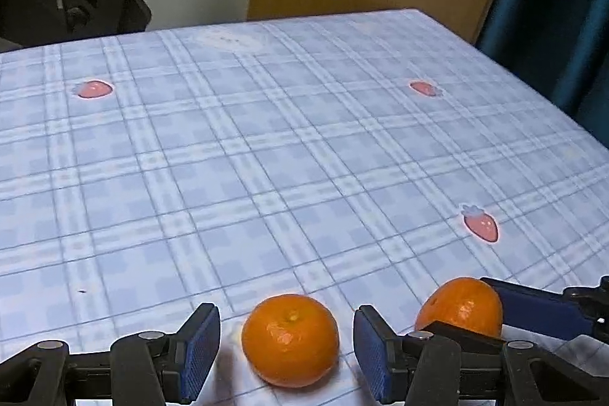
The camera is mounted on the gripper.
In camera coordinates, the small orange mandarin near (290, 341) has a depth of 15.1 cm.
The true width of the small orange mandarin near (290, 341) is 3.5 cm.
